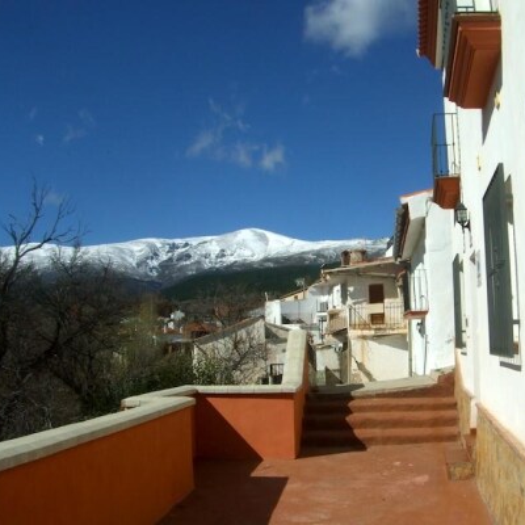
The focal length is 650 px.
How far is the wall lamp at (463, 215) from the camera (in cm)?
819.5
